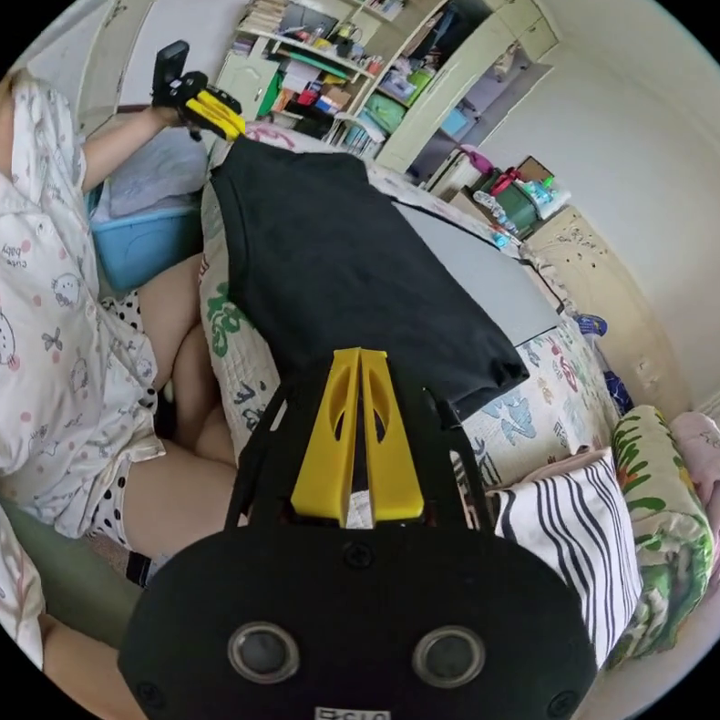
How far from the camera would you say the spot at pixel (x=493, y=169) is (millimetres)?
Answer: 1609
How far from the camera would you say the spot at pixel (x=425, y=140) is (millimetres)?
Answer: 1867
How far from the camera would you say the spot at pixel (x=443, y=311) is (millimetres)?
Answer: 368
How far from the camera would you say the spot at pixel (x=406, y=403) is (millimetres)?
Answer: 88
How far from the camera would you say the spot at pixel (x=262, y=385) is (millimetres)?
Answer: 260
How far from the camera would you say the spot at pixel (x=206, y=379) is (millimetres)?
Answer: 430
